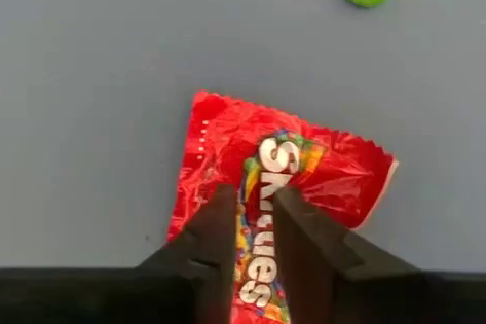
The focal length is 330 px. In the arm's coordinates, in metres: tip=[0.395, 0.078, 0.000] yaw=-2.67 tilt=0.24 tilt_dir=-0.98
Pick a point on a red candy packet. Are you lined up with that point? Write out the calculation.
Red candy packet: pixel (259, 150)
Where the gripper would land: (258, 196)
Gap right in the picture ≈ 0.000 m
Gap up in the picture ≈ 0.017 m
Picture right, in the arm's axes = (cos(yaw), sin(yaw)) = (cos(-2.67), sin(-2.67)) = (-0.891, -0.454)
Picture up, in the arm's axes = (-sin(yaw), cos(yaw)) = (0.454, -0.891)
Move = gap right × picture right + gap up × picture up = 0.000 × (-0.891, -0.454) + 0.017 × (0.454, -0.891) = (0.008, -0.015) m
Target = tip + move = (0.395, 0.078) + (0.008, -0.015) = (0.403, 0.063) m
Length of the move = √(0.008² + (-0.015)²) = 0.017 m
Lined up (within 0.02 m)? 0.017 < 0.02, so yes
